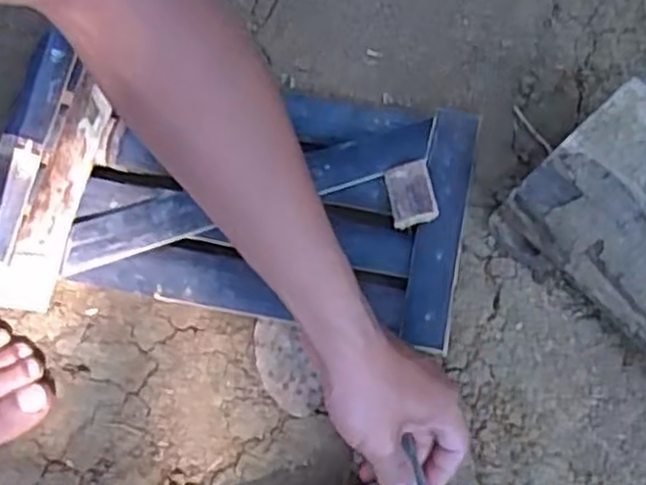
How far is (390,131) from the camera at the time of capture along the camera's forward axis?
57.7 centimetres

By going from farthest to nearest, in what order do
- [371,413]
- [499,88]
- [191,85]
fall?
1. [499,88]
2. [371,413]
3. [191,85]

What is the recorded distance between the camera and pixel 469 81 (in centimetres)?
63.0

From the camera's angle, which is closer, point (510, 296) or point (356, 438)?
point (356, 438)

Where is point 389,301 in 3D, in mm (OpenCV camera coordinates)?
(48, 43, 546)

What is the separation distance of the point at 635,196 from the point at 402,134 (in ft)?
0.597

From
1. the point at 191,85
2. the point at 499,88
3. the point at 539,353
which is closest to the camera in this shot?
the point at 191,85

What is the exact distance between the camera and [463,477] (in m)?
0.519

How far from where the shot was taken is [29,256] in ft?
1.815

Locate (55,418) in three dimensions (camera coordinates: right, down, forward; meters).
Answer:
(-0.187, 0.123, 0.540)

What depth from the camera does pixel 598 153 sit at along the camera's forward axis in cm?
47.2

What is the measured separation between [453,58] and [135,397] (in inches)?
14.92

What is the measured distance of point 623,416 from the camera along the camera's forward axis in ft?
1.771

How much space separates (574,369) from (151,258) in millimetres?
322

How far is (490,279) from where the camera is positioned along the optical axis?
0.571 meters

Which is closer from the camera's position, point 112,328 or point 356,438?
point 356,438

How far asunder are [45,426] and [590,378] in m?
0.392

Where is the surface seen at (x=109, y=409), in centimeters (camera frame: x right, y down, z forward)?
(-15.1, 11.8, 54.4)

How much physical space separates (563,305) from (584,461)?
4.48 inches

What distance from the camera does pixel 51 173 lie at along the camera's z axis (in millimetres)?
575

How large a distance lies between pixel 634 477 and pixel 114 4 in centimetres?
46.0

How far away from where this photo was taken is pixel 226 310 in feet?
1.826
